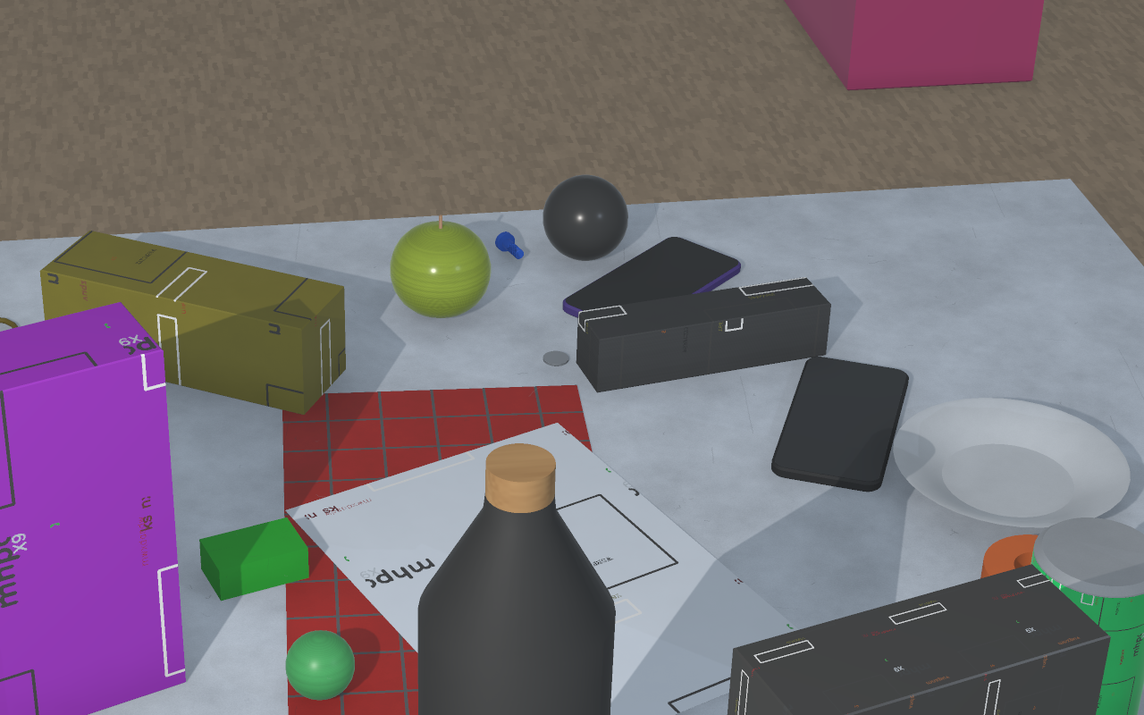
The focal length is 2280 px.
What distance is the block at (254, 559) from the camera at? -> Depth: 139 centimetres.
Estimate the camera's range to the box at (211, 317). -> Somewhere near 156 centimetres.
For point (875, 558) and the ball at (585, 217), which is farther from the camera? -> I'd go with the ball at (585, 217).
